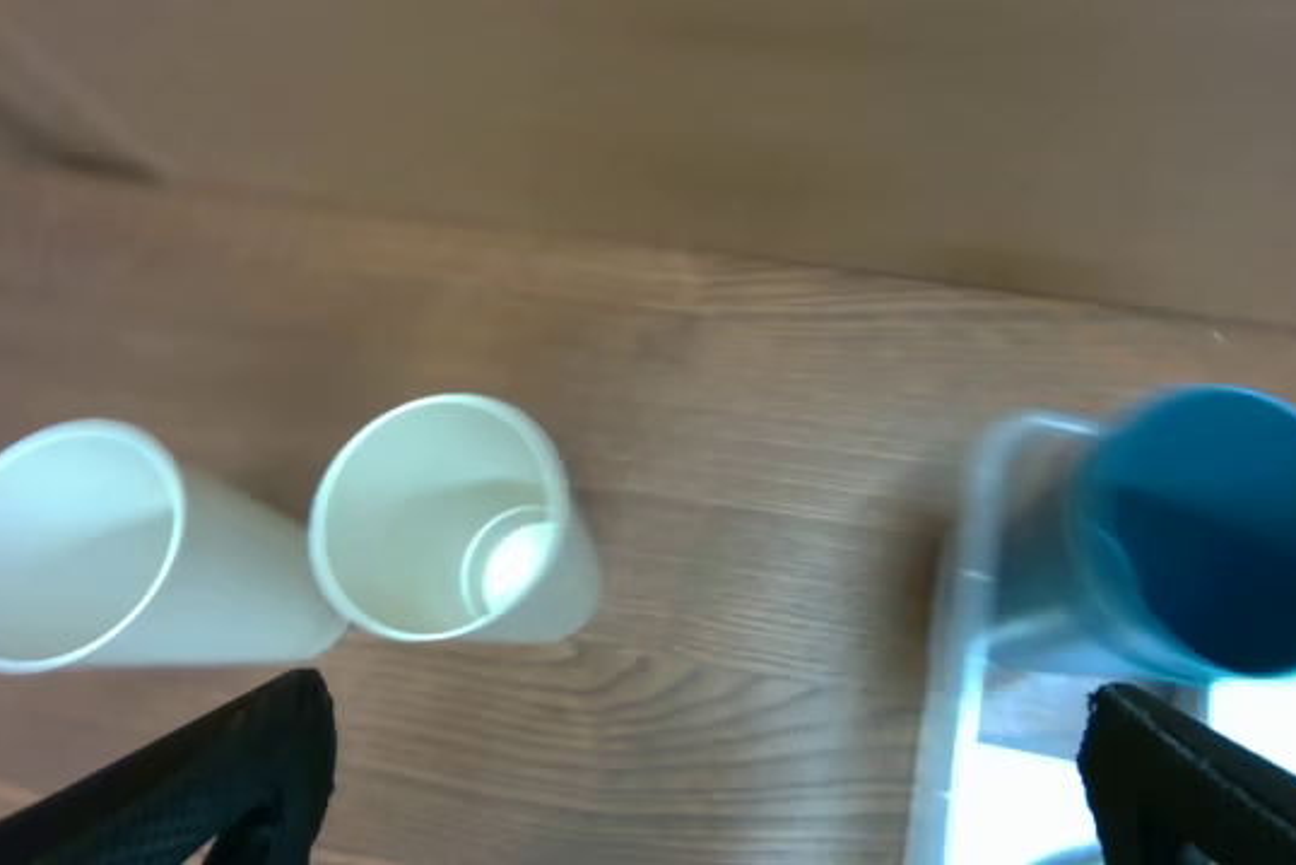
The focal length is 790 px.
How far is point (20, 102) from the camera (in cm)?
48.2
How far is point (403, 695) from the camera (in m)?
0.424
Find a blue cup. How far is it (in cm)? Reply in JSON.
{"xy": [1191, 560], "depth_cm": 30.7}
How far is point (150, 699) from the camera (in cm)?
42.5
